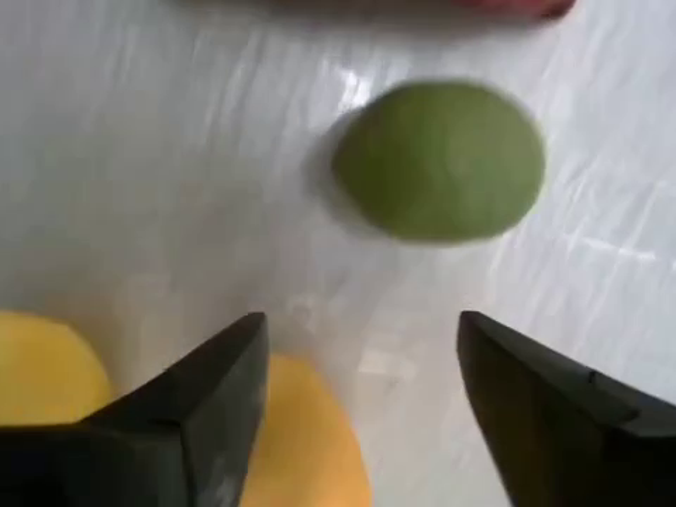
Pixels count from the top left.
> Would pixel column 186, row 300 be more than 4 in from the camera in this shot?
Yes
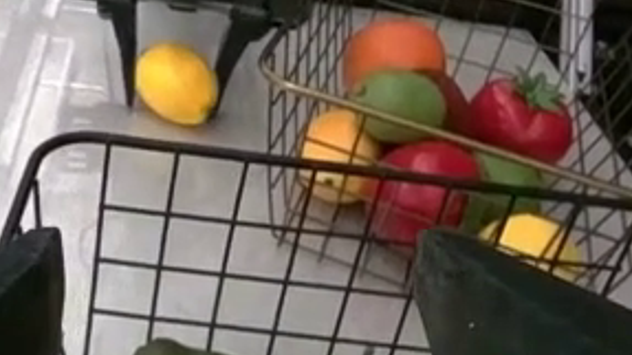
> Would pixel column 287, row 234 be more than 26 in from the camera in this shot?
No
